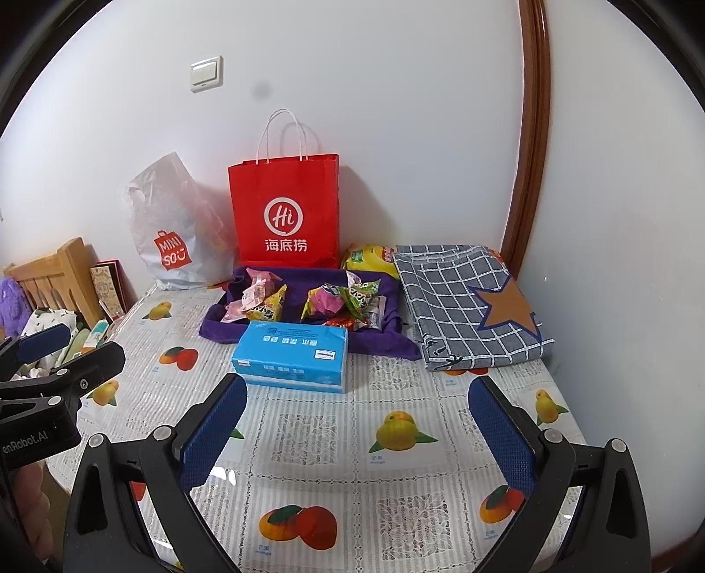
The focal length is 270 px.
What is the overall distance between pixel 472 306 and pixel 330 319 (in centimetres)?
27.9

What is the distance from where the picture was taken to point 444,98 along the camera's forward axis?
480 mm

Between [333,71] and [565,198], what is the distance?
0.592 metres

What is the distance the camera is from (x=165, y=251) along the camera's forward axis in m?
0.515

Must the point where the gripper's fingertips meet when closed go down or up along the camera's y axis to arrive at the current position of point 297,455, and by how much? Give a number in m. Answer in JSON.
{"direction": "down", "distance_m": 0.148}

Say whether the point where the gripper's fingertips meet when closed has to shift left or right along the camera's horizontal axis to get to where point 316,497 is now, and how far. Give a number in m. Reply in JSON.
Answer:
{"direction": "left", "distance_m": 0.047}

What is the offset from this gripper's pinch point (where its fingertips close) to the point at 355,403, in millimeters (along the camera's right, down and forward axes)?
(-4, 105, 226)

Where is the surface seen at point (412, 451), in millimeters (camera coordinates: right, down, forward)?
(67, 184, 291)

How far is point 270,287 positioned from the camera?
51.1cm

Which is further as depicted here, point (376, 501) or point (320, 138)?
point (320, 138)

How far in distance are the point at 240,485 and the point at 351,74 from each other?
2.467 ft

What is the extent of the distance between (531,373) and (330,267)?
46.0 centimetres

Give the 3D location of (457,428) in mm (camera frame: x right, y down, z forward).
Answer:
(133, 171, 317)

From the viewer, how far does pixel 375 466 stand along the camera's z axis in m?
0.273

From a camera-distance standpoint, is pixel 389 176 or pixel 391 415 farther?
pixel 389 176

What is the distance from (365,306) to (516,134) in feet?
1.939

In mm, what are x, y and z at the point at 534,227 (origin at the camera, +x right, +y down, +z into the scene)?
(463, -189, 586)

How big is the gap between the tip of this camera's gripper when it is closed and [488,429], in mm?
66

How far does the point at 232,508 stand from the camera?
0.212 metres

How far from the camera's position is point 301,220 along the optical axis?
1.752 ft

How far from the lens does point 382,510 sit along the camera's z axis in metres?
0.229

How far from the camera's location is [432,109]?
19.62 inches

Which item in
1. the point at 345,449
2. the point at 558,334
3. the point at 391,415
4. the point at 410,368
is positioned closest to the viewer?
the point at 345,449

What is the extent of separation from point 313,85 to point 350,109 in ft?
0.341

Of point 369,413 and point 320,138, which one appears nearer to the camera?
point 369,413

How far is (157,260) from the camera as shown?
51.9 cm

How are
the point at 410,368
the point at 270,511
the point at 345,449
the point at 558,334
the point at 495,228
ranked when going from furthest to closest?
1. the point at 495,228
2. the point at 558,334
3. the point at 410,368
4. the point at 345,449
5. the point at 270,511
